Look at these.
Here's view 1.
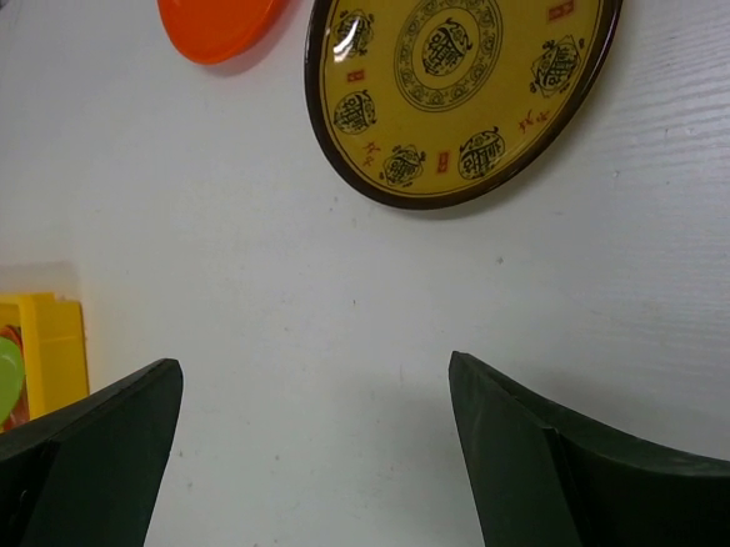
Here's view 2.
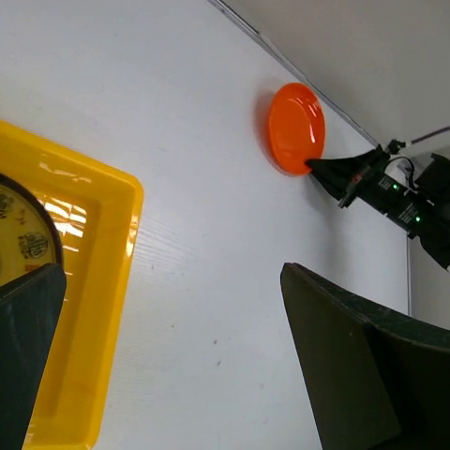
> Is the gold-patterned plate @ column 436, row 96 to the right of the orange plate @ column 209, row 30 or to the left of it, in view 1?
Right
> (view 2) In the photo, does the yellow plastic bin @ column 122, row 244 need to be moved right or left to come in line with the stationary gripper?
Right
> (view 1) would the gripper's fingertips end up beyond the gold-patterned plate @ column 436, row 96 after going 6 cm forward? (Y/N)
N
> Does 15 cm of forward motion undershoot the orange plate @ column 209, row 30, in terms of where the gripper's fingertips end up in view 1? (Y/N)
Y
